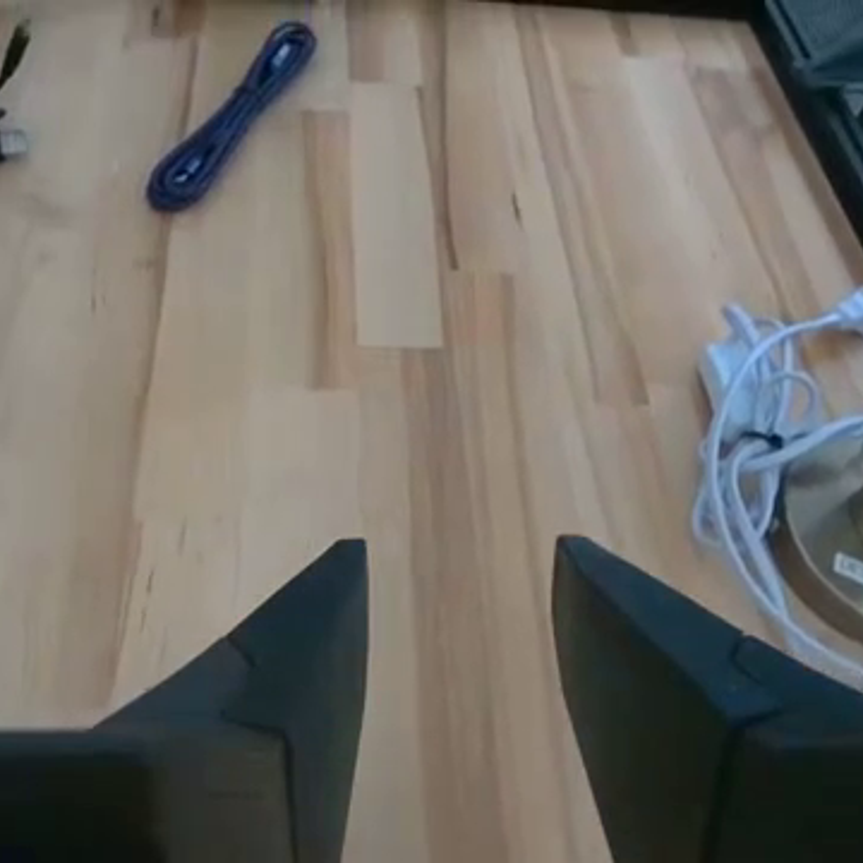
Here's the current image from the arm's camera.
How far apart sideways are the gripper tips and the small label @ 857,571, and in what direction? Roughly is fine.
right 18 centimeters

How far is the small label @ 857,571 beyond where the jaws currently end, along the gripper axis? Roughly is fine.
18 centimeters

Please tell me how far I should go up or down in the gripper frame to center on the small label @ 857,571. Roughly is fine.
down 11 centimeters

